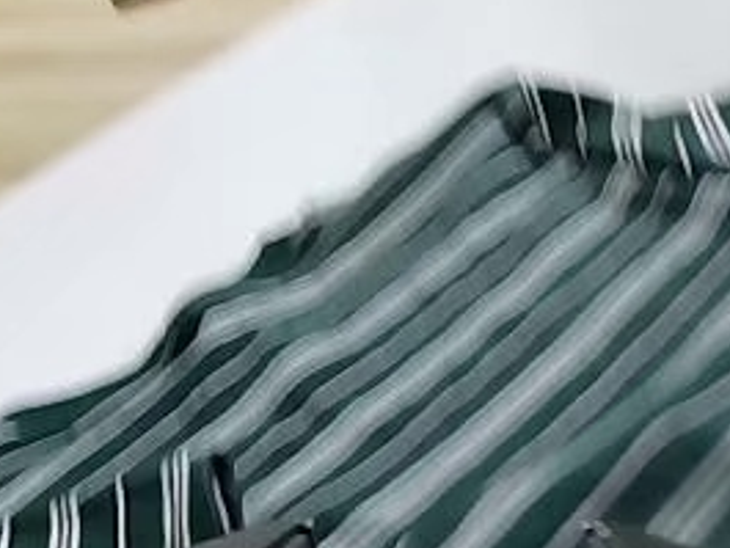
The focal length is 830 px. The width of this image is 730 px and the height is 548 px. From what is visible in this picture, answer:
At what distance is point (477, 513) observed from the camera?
19.4 cm

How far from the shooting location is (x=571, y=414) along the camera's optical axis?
0.214 metres

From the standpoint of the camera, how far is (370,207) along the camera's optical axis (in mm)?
336

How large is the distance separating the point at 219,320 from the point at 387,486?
0.112 m

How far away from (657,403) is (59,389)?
0.199m

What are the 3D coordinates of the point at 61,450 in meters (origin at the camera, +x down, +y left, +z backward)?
(0.056, 0.095, -0.264)

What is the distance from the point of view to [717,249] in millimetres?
257

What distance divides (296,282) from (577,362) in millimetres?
116

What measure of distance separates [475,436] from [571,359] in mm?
38

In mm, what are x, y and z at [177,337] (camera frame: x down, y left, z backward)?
(23, 65, -299)

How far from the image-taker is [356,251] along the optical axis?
31.4 cm

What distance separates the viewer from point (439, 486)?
0.677 feet

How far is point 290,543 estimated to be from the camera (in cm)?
8.4

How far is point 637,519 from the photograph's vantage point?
0.178m

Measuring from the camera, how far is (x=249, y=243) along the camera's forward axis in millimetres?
342

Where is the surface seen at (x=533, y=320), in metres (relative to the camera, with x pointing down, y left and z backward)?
(0.014, -0.051, -0.254)
